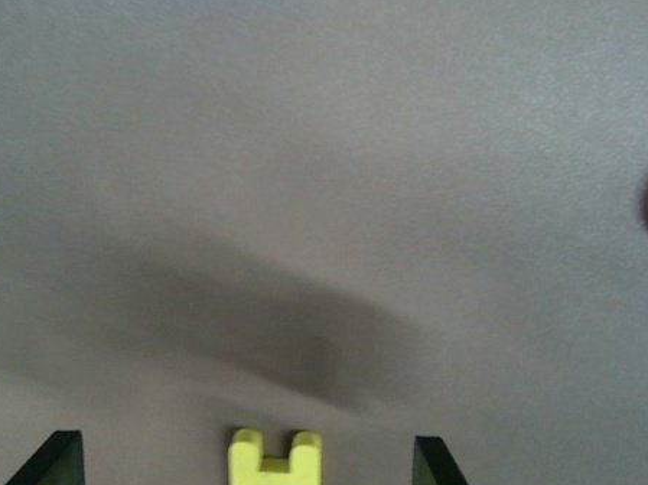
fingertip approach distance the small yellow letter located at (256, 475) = 1.9 cm
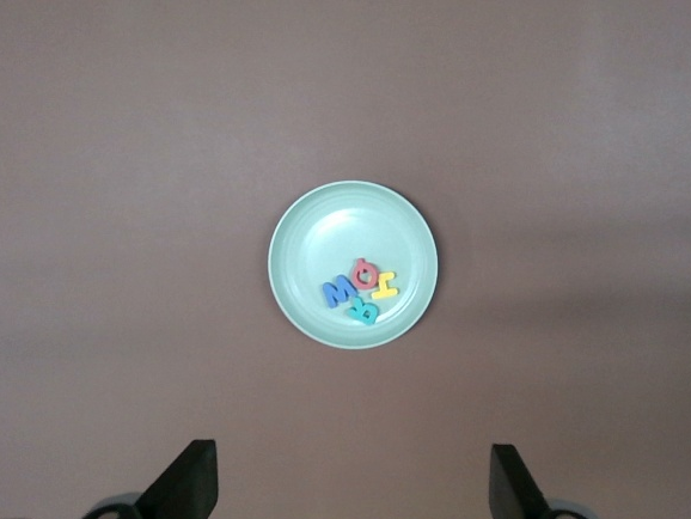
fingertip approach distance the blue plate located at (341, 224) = 40.0 cm
